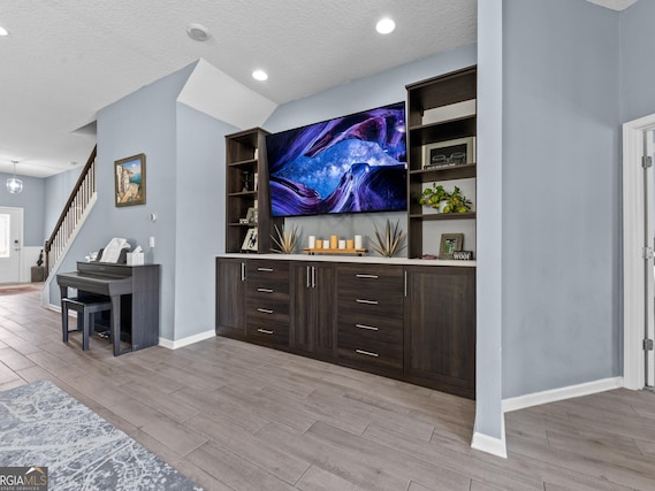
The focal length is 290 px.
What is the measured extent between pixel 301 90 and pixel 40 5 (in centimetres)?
219

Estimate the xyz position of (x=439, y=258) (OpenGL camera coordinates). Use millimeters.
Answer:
(1021, -116, -2616)

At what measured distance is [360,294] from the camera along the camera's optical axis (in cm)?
257

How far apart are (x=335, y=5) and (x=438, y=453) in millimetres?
3101

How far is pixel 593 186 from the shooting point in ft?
7.10

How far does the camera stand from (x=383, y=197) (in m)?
2.85

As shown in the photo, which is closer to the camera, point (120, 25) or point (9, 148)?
point (120, 25)

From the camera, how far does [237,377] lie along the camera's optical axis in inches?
98.8

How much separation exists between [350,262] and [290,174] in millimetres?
1432

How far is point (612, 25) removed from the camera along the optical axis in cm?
225

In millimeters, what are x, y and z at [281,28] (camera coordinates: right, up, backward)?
(-380, 1850, -2535)

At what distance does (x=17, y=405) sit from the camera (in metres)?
2.13

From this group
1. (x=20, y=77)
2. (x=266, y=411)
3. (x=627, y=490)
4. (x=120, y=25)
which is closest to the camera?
(x=627, y=490)

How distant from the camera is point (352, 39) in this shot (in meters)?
2.62

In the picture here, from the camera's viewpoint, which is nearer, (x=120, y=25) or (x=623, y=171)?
(x=623, y=171)

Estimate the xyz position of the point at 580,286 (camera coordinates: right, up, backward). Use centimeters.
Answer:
(193, -32, -213)

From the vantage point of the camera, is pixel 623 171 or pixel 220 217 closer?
pixel 623 171

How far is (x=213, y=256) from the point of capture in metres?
3.65

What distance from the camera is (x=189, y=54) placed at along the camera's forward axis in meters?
2.97

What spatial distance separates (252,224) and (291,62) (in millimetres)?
1795

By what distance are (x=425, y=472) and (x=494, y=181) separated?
1.54 m

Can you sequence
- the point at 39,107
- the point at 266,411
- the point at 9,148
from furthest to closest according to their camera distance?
the point at 9,148
the point at 39,107
the point at 266,411

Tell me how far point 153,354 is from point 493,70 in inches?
145
